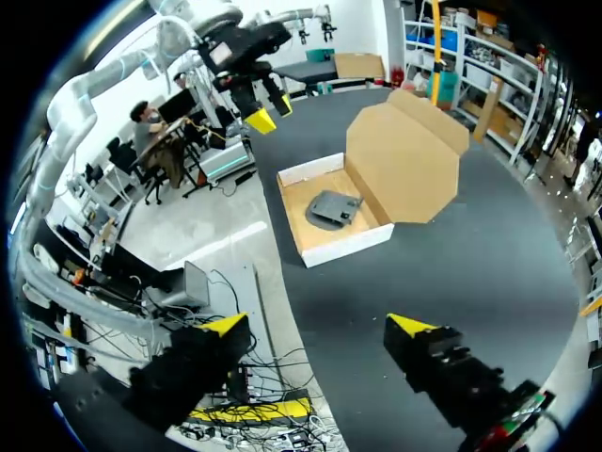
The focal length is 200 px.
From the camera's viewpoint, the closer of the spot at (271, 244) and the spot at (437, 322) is the spot at (437, 322).
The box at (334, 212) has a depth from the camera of 329 mm.
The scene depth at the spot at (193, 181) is 1673 mm.
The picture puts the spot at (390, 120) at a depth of 281 mm.
